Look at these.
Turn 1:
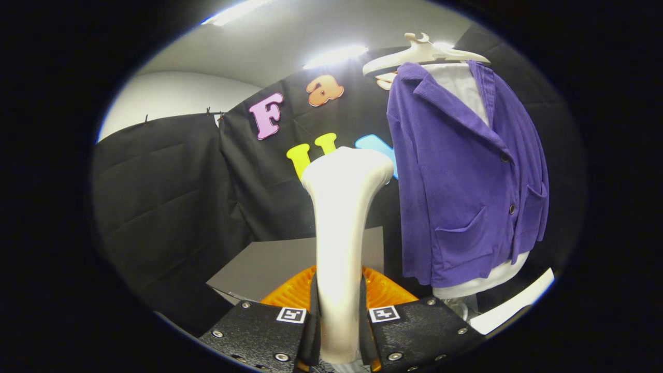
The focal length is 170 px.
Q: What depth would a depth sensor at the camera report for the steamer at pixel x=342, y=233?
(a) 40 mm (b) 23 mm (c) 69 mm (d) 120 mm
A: d
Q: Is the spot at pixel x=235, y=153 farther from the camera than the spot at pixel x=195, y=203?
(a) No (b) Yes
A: b
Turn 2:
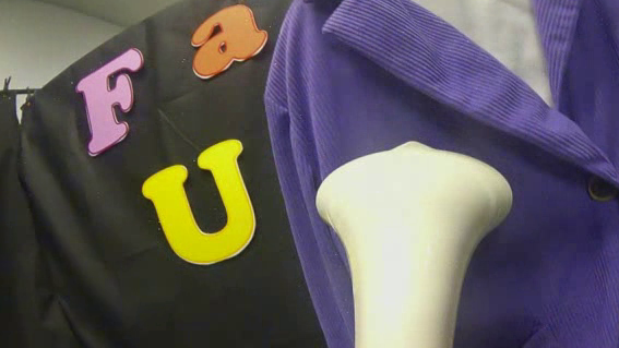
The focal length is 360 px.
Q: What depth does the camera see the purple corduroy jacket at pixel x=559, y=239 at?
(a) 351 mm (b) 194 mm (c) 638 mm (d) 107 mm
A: b
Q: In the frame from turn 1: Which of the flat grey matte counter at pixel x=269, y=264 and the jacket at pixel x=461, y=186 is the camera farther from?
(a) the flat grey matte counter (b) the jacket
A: a
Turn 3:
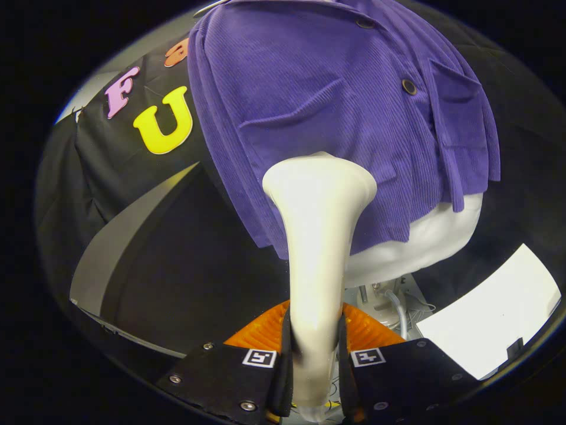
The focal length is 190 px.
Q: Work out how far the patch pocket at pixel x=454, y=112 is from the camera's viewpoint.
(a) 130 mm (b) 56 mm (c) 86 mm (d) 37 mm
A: a
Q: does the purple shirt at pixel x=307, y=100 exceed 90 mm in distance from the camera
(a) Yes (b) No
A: a
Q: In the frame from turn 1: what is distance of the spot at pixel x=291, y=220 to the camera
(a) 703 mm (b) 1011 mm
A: b
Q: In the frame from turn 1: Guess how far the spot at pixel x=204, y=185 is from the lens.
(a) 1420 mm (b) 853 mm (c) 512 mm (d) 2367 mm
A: b
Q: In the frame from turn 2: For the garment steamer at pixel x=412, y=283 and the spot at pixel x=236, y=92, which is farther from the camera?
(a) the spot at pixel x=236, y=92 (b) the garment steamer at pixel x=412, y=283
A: a
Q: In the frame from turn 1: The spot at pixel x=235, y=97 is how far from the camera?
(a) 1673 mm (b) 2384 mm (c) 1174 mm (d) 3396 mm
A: a
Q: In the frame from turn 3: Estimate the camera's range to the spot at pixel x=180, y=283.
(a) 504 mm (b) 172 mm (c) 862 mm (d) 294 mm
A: b
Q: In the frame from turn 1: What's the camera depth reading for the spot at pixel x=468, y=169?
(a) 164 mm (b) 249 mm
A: b
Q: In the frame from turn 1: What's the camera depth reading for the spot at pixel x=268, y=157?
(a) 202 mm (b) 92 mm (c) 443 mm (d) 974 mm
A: d
